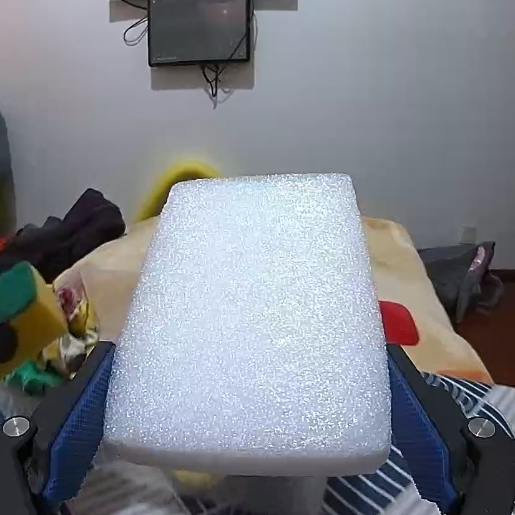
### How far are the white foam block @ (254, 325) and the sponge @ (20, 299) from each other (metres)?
0.112 m

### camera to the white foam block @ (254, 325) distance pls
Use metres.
0.107 m

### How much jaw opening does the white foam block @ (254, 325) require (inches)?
3.0 in

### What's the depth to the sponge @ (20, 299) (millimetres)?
151 mm

